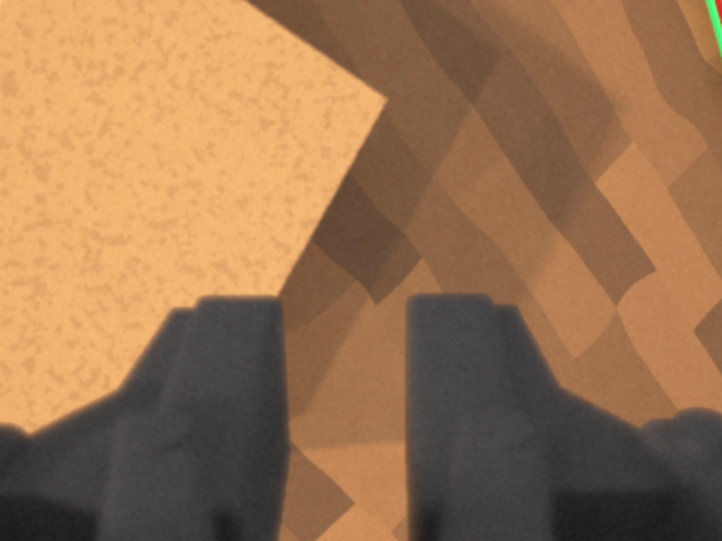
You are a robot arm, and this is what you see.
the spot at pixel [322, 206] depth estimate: 225 mm.
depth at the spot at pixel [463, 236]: 286 mm.
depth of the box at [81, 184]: 205 mm.
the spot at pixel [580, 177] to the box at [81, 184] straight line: 155 mm.
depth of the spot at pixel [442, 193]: 281 mm.
